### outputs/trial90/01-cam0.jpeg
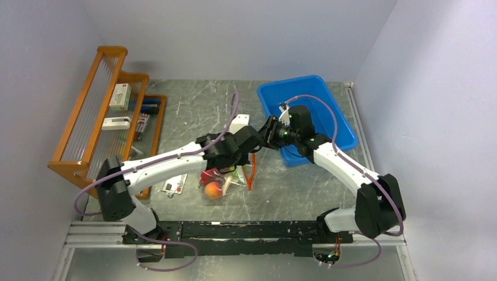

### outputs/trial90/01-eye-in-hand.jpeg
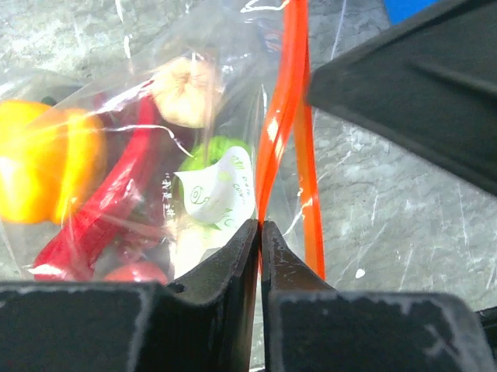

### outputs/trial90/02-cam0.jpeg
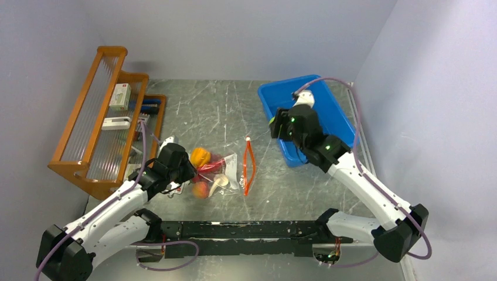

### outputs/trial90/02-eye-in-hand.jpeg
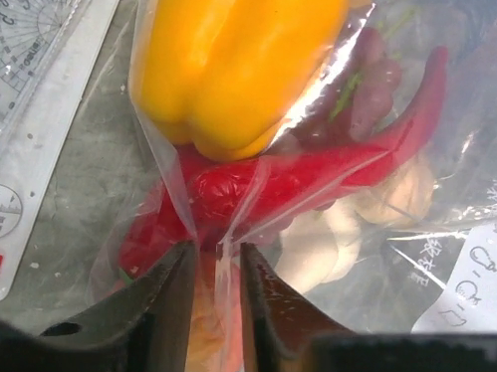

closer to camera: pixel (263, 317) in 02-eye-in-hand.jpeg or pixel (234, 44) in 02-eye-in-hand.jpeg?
Pixel (263, 317) in 02-eye-in-hand.jpeg
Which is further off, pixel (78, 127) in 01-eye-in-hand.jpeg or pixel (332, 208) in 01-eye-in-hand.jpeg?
Pixel (332, 208) in 01-eye-in-hand.jpeg
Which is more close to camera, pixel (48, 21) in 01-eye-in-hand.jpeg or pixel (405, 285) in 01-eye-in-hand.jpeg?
Pixel (48, 21) in 01-eye-in-hand.jpeg
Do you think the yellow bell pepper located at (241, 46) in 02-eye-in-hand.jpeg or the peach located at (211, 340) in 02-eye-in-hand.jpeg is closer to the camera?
The yellow bell pepper
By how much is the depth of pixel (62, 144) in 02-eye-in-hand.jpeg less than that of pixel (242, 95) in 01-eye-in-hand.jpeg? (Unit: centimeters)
11.0 centimeters
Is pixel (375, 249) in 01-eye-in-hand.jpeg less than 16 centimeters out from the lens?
No
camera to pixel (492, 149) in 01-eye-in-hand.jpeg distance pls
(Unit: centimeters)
8.2 centimeters
